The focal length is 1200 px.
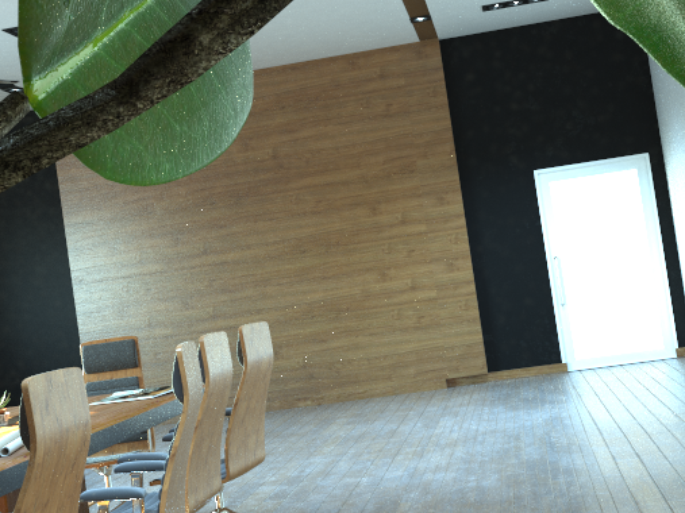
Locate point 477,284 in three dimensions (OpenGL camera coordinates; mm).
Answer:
(1444, -296, -12814)

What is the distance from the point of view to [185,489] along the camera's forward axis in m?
4.92

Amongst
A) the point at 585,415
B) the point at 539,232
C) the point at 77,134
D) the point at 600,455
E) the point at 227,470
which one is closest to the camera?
the point at 77,134

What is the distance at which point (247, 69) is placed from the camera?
492 millimetres

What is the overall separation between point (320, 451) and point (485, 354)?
3978 millimetres

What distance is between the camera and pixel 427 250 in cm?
1280

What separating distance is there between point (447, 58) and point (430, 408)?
396 cm

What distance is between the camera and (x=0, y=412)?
5947 millimetres

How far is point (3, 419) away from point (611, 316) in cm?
808

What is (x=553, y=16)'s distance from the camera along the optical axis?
494 inches

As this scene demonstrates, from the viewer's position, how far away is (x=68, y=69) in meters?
0.37

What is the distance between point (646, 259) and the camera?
1259 cm

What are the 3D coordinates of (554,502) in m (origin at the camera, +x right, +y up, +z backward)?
(1.08, -1.25, -6.09)

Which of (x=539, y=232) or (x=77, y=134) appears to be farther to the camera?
(x=539, y=232)

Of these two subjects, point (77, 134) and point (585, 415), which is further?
point (585, 415)

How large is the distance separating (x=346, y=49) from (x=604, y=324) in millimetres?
3988

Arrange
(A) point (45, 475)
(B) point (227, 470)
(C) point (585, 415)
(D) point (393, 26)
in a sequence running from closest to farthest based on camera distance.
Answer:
1. (A) point (45, 475)
2. (B) point (227, 470)
3. (C) point (585, 415)
4. (D) point (393, 26)

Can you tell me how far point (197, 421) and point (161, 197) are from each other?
27.8ft

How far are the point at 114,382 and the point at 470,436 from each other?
2.78 meters

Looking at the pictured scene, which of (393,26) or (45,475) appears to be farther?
(393,26)

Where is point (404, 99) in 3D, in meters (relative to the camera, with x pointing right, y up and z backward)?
(0.67, 1.69, -12.83)

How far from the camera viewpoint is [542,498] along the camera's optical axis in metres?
6.24

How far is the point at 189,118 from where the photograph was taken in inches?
16.5
